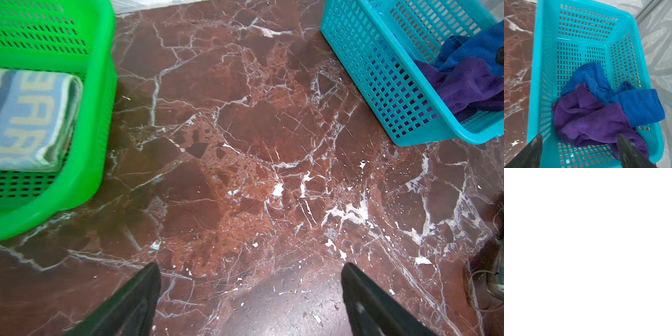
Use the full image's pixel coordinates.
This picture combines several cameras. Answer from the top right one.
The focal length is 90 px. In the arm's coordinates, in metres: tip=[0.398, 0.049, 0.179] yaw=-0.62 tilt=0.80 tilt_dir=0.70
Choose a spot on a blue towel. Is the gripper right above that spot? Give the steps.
Blue towel: at (637, 107)
Spot straight below the gripper: (563, 126)
Error right in the picture ≈ 0.155 m
Error up in the picture ≈ 0.036 m
Picture right, in the arm's axes = (cos(yaw), sin(yaw)) = (cos(-0.62), sin(-0.62)) = (0.814, -0.581)
Picture up, in the arm's axes = (-sin(yaw), cos(yaw)) = (0.581, 0.814)
Move = error right × picture right + error up × picture up = 0.155 × (0.814, -0.581) + 0.036 × (0.581, 0.814) = (0.147, -0.061) m
New position = tip + move = (0.398, 0.049) + (0.147, -0.061) = (0.545, -0.012) m
Distance to move = √(0.147² + (-0.061)²) = 0.159 m
Lined up (within 0.02 m)? 0.159 ≥ 0.02, so no
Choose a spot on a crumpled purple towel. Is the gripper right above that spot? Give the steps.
Crumpled purple towel: at (590, 120)
Spot straight below the gripper: (563, 126)
Error right in the picture ≈ 0.048 m
Error up in the picture ≈ 0.011 m
Picture right, in the arm's axes = (cos(yaw), sin(yaw)) = (cos(-0.62), sin(-0.62)) = (0.814, -0.581)
Picture up, in the arm's axes = (-sin(yaw), cos(yaw)) = (0.581, 0.814)
Move = error right × picture right + error up × picture up = 0.048 × (0.814, -0.581) + 0.011 × (0.581, 0.814) = (0.045, -0.019) m
New position = tip + move = (0.398, 0.049) + (0.045, -0.019) = (0.443, 0.030) m
Distance to move = √(0.045² + (-0.019)²) = 0.049 m
Lined up (within 0.02 m)? 0.049 ≥ 0.02, so no
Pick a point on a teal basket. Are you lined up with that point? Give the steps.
Teal basket: at (541, 72)
Spot straight below the gripper: (563, 126)
Error right in the picture ≈ -0.049 m
Error up in the picture ≈ 0.088 m
Picture right, in the arm's axes = (cos(yaw), sin(yaw)) = (cos(-0.62), sin(-0.62)) = (0.814, -0.581)
Picture up, in the arm's axes = (-sin(yaw), cos(yaw)) = (0.581, 0.814)
Move = error right × picture right + error up × picture up = -0.049 × (0.814, -0.581) + 0.088 × (0.581, 0.814) = (0.011, 0.100) m
New position = tip + move = (0.398, 0.049) + (0.011, 0.100) = (0.409, 0.149) m
Distance to move = √(0.011² + 0.100²) = 0.101 m
Lined up (within 0.02 m)? 0.101 ≥ 0.02, so no
